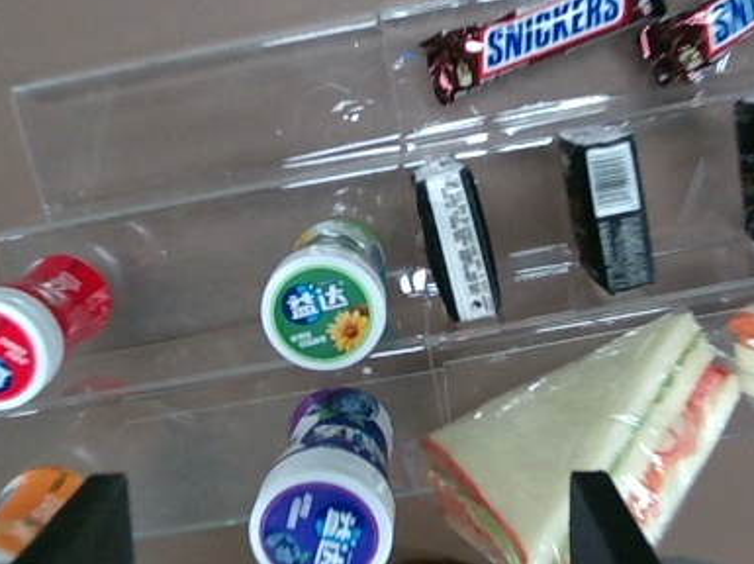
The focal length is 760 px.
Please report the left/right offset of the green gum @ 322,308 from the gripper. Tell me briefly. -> For the green gum @ 322,308: 2.7 centimetres to the left.
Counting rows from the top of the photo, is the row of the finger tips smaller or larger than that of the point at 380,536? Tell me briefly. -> The row number is smaller for the finger tips.
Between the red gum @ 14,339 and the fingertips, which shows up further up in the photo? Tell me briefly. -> The red gum @ 14,339 is further up in the photo.
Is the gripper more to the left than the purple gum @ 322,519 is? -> no
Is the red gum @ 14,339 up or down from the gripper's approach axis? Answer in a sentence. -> In the gripper frame, the vertical direction toward the red gum @ 14,339 is down.
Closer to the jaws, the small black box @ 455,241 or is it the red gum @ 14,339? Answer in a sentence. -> The small black box — that one's closer.
